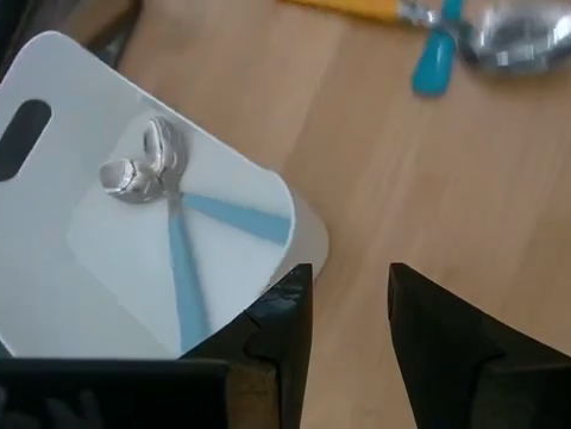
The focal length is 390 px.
Q: What's the length of the vector from the spot at <290, 286> to the spot at <96, 275>? I need it in cm.
A: around 23.3 centimeters
Q: How far off is the spot at <234, 255> from whoever took this picture? I need it in cm.
A: around 23.7 centimeters
Q: hey which is further back, the spot at <290, 286> or the spot at <67, 391>
A: the spot at <290, 286>
Q: What's the z-distance of the spot at <303, 235> from the camera? I need it in cm.
A: around 18.4 centimeters
